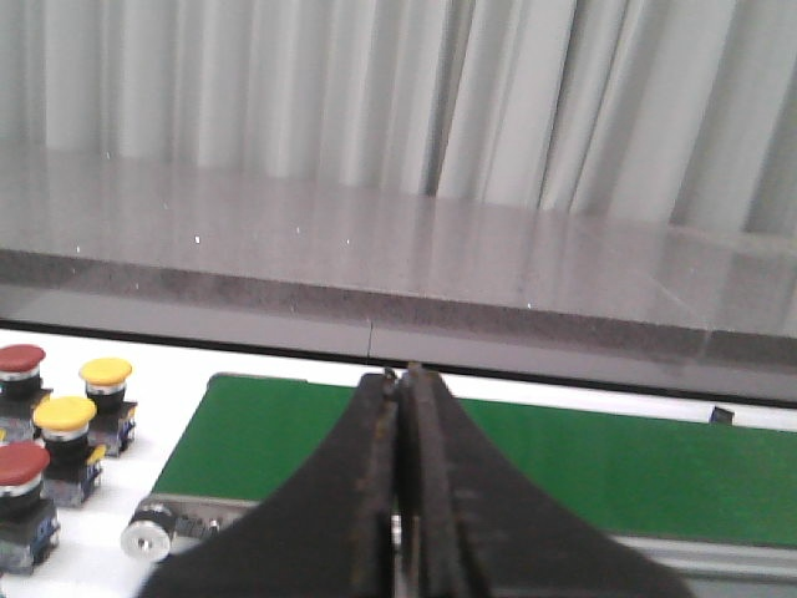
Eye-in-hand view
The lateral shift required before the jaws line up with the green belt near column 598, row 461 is 15.1 cm right.
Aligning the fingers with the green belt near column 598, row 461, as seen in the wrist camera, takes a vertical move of 21.7 cm down.
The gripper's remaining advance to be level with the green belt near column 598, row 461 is 27.9 cm.
